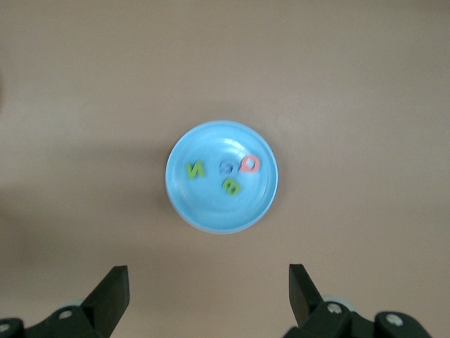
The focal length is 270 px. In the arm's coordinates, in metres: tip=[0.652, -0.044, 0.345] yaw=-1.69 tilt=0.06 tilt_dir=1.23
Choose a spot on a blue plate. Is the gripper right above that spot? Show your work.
Blue plate: at (222, 172)
Where the gripper would land: (230, 184)
Error right in the image ≈ -0.014 m
Error up in the image ≈ 0.023 m
Image right, in the arm's axes = (cos(yaw), sin(yaw)) = (cos(-1.69), sin(-1.69)) = (-0.119, -0.993)
Image up, in the arm's axes = (-sin(yaw), cos(yaw)) = (0.993, -0.119)
Move = error right · image right + error up · image up = -0.014 · (-0.119, -0.993) + 0.023 · (0.993, -0.119) = (0.025, 0.011) m
Target = tip + move = (0.652, -0.044) + (0.025, 0.011) = (0.677, -0.033) m
Distance to move = √(0.025² + 0.011²) = 0.027 m
Lined up (within 0.02 m)? 0.027 ≥ 0.02, so no
